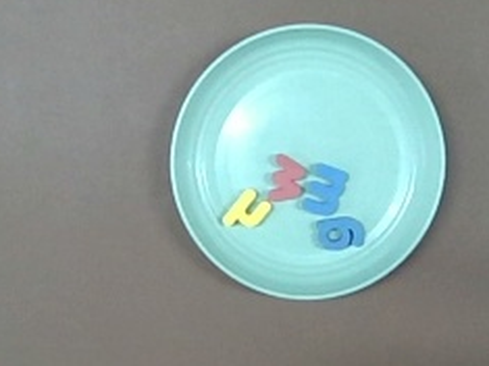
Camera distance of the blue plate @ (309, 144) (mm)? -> 606 mm
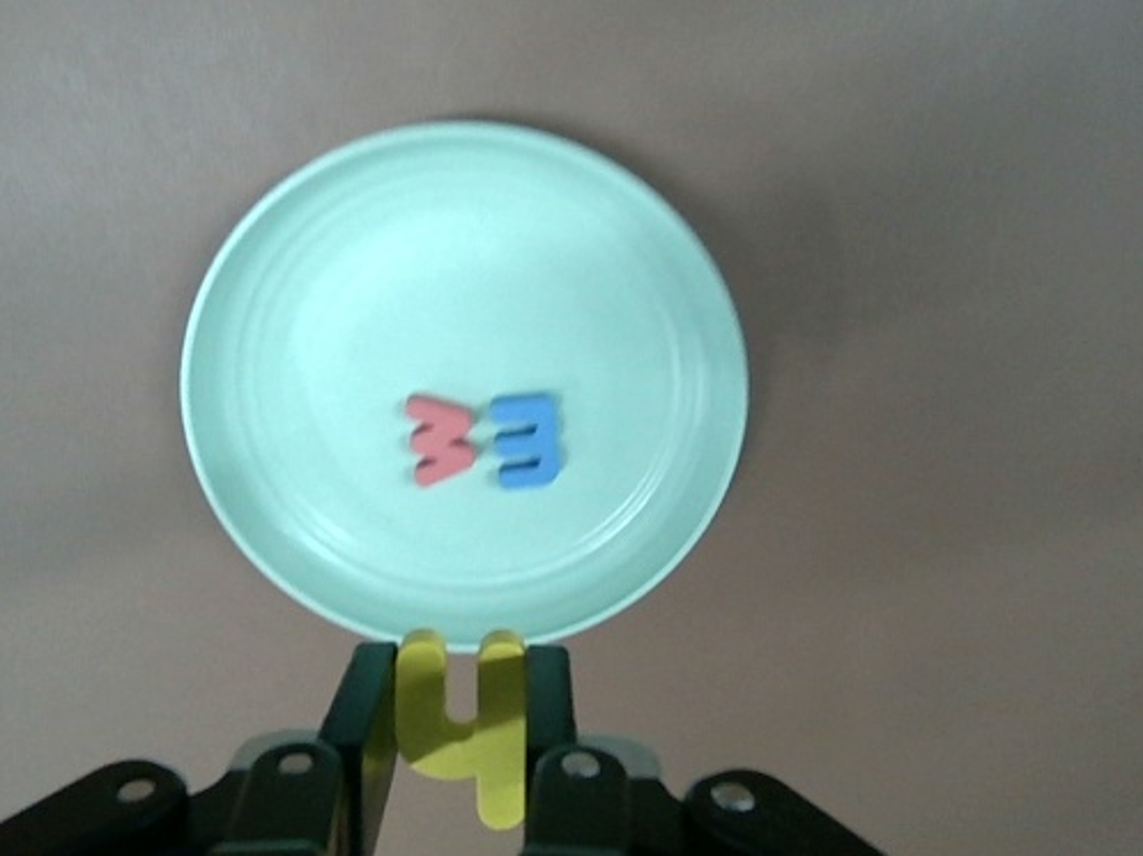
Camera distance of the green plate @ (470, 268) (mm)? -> 319 mm
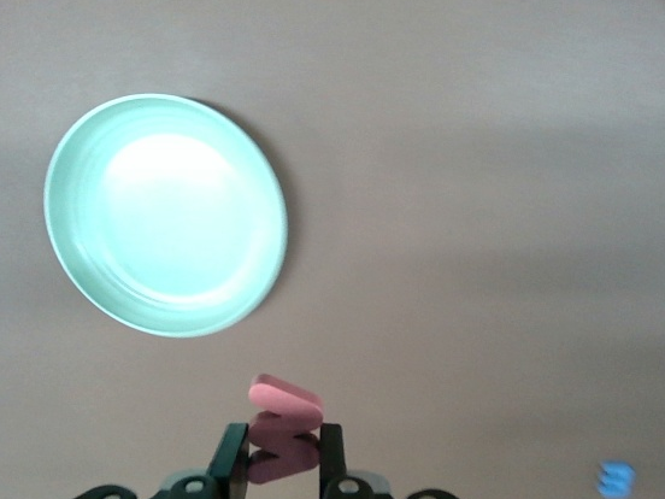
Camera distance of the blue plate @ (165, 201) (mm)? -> 394 mm
